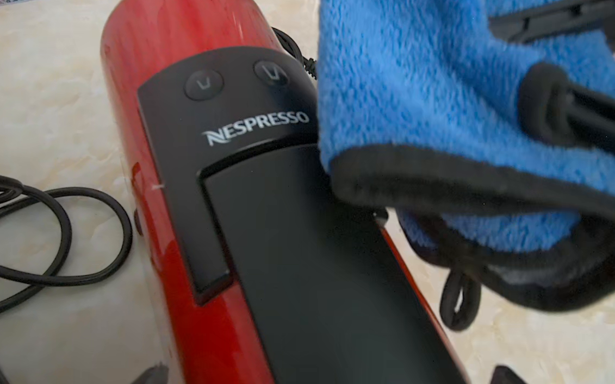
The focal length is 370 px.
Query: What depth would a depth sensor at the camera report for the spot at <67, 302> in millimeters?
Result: About 267 millimeters.
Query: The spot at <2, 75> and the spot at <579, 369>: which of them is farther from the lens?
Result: The spot at <2, 75>.
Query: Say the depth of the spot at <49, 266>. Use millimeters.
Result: About 271 millimeters.
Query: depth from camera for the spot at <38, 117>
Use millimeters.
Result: About 337 millimeters.
